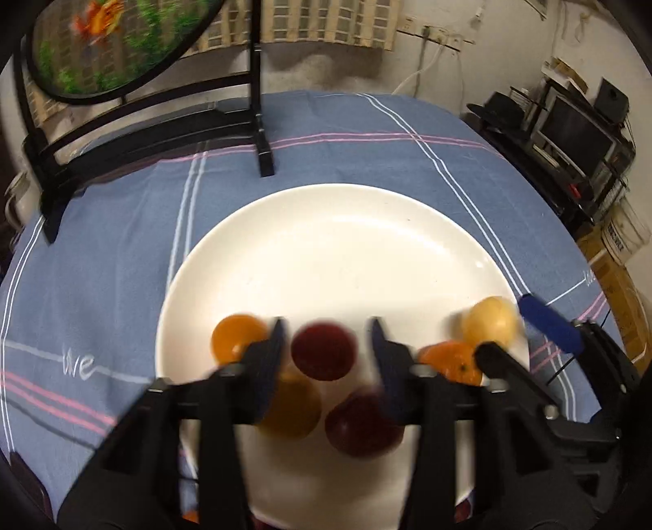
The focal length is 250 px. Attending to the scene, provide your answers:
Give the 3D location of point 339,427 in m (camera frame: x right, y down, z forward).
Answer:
(0.006, 0.080, 0.100)

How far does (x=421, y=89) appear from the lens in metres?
0.85

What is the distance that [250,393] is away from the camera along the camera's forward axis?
7.1 cm

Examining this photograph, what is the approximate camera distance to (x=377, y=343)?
9.7 centimetres

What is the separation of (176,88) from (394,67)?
0.92 m

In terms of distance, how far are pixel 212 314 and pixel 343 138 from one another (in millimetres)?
274

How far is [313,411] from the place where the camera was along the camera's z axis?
0.11 m

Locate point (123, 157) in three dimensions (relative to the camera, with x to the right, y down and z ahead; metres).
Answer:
(-0.268, -0.134, 0.229)

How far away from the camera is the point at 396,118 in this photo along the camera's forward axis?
0.36m

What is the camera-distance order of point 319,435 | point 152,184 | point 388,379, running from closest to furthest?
1. point 388,379
2. point 319,435
3. point 152,184

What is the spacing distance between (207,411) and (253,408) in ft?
0.05

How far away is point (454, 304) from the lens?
7.15 inches

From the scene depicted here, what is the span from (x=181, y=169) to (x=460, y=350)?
1.116 feet

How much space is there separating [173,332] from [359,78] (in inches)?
40.62

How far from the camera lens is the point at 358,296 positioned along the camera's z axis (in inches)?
7.13

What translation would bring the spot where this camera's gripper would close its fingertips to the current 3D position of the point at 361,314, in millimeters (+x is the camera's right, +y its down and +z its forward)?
(25, 4, 42)

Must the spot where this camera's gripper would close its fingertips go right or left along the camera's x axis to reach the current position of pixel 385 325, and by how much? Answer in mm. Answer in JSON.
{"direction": "right", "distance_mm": 42}

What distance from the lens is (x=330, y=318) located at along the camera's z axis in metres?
0.17

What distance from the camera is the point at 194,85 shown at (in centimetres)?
20.9

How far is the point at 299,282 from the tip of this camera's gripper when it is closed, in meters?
0.06

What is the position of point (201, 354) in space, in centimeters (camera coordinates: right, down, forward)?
(-7.7, 5.9, 13.4)

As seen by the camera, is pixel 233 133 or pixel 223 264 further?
pixel 233 133

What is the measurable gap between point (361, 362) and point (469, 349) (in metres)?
0.07

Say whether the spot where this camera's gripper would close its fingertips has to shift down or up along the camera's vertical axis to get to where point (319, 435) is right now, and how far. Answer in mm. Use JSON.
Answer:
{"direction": "down", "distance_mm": 69}

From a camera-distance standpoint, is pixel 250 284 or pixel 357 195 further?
pixel 357 195

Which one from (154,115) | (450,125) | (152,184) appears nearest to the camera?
(152,184)

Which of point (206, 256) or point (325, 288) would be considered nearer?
point (206, 256)
